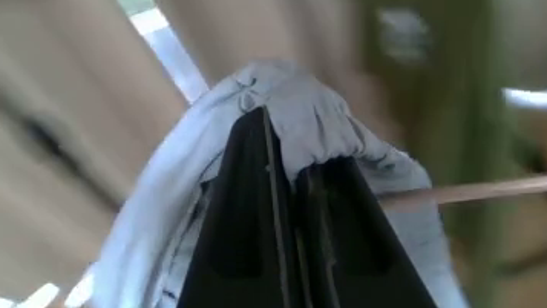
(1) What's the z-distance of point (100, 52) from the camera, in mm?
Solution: 758 mm
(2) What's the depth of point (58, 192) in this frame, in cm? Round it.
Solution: 99 cm
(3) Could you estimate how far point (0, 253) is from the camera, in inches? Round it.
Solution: 42 in
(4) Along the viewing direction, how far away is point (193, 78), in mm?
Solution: 865 mm
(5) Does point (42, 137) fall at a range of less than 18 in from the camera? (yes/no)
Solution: no
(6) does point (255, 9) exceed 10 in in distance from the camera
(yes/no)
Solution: yes
